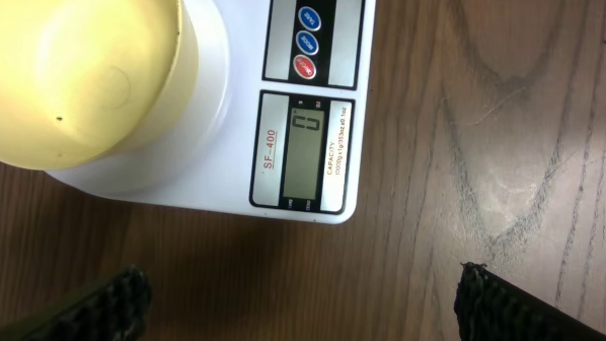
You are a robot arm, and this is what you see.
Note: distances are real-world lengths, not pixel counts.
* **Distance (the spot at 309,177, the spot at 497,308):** 0.12 meters.
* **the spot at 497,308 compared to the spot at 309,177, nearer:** The spot at 497,308.
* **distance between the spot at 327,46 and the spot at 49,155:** 0.15 meters.
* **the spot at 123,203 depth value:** 0.22 meters.
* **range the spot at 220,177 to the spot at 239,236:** 0.05 meters.
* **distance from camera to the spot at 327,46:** 0.19 meters.
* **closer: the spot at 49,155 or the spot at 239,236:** The spot at 49,155.
